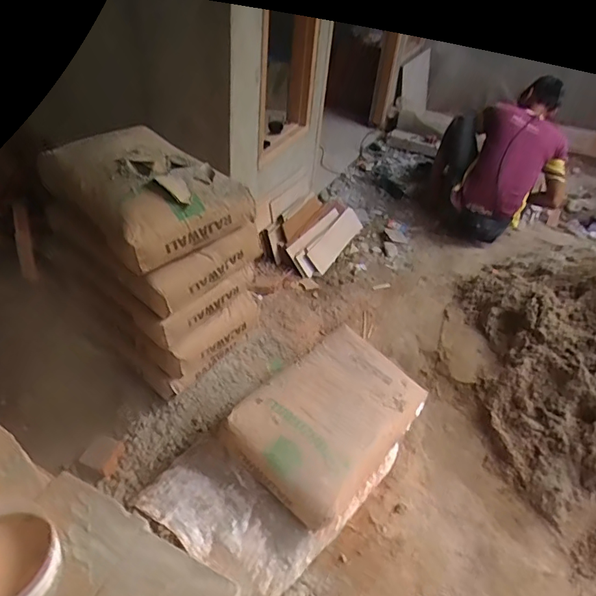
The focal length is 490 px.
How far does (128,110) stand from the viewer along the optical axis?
1.827m

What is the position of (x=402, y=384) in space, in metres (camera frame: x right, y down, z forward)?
(0.325, 0.270, 1.535)

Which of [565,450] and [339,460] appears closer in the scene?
[339,460]

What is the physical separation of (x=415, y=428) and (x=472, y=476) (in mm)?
231

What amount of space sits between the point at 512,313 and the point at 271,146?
148.2cm

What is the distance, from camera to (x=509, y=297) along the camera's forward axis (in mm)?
2100

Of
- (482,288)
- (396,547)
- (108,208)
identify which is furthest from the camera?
(482,288)

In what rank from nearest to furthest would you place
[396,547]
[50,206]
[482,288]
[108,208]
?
[108,208], [396,547], [50,206], [482,288]

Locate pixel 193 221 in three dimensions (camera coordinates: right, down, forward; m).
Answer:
(-0.276, -0.202, 1.296)

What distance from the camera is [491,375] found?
184.4 cm

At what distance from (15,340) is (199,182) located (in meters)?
1.070

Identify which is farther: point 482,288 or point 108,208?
point 482,288

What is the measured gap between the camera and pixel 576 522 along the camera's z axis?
1451 millimetres

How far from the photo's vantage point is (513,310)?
2.041 m

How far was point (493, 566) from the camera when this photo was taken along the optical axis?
138.6 centimetres

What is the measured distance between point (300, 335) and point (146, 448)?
0.800 metres

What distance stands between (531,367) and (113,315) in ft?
4.774

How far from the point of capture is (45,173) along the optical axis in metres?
1.479

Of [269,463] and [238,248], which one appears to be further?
[238,248]

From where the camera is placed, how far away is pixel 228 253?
1421 mm

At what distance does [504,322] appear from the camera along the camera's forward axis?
2.040 meters

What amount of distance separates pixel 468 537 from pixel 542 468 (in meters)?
0.322

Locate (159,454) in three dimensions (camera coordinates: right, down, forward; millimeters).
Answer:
(-422, 477, 1498)
